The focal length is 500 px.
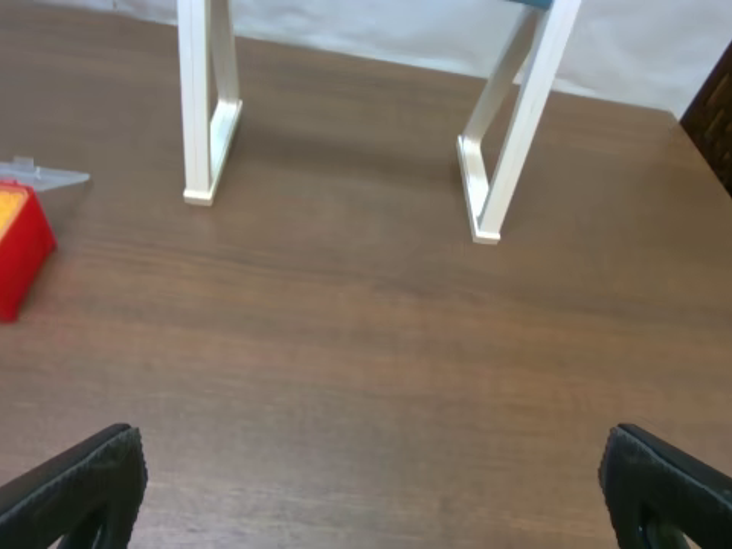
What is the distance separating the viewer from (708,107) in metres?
0.787

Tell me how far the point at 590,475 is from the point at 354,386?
0.189 meters

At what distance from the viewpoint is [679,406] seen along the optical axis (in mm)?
420

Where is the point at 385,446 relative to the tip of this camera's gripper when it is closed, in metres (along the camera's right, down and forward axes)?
(0.012, 0.092, 0.259)

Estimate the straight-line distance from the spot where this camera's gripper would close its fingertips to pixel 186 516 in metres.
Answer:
0.267

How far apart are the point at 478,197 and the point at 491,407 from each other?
23.6 centimetres

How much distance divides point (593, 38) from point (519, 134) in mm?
388

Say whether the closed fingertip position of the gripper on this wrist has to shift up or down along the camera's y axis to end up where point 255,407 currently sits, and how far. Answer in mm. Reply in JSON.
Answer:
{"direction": "down", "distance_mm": 65}

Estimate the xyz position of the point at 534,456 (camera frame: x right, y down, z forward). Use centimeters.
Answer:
(12.7, 13.7, 37.2)

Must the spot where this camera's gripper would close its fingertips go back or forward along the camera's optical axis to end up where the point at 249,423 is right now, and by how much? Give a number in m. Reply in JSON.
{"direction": "forward", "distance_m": 0.254}

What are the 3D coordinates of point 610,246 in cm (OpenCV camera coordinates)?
(26.7, -3.1, 53.9)

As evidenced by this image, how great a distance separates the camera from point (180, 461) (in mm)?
329

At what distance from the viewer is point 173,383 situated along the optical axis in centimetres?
36.3

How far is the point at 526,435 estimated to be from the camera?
38.2cm

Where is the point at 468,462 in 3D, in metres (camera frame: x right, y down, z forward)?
(0.075, 0.137, 0.360)

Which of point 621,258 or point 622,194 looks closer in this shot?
point 621,258

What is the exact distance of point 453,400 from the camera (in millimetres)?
391

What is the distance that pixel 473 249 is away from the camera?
50.1 cm

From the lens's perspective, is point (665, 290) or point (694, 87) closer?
point (665, 290)

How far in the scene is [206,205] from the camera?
1.570 feet

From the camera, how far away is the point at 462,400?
0.392 meters

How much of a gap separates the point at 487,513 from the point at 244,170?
15.26 inches

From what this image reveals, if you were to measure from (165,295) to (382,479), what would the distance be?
22.5cm

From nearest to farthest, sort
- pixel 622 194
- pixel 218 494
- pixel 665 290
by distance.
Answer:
pixel 218 494
pixel 665 290
pixel 622 194

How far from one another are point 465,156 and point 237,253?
28.7 cm

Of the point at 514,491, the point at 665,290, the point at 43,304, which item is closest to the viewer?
the point at 514,491

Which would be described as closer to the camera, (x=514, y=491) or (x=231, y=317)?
(x=514, y=491)
